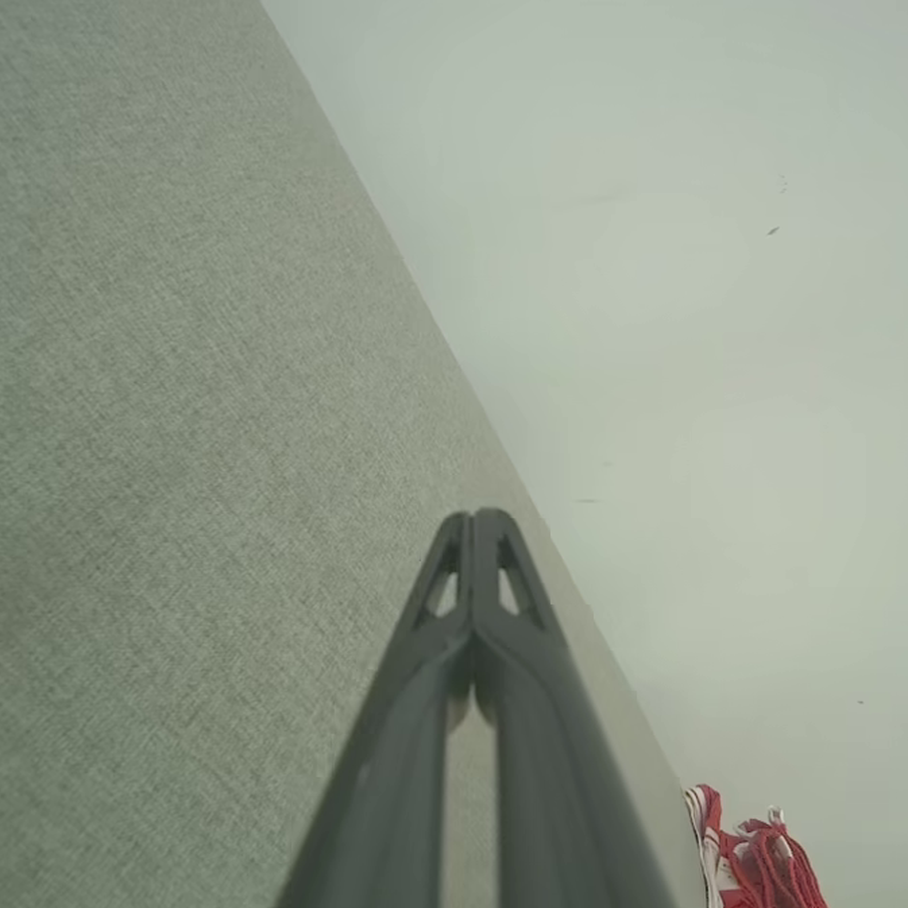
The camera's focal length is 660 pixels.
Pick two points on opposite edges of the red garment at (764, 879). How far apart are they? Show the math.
Actual size ~ 9.4 cm
Edges: (708, 889), (811, 871)
Size in pixels = sqrt((811 - 708)**2 + (889 - 871)**2) = 105 px
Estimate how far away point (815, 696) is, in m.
0.745
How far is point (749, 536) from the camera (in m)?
0.658
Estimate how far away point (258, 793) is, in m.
0.189
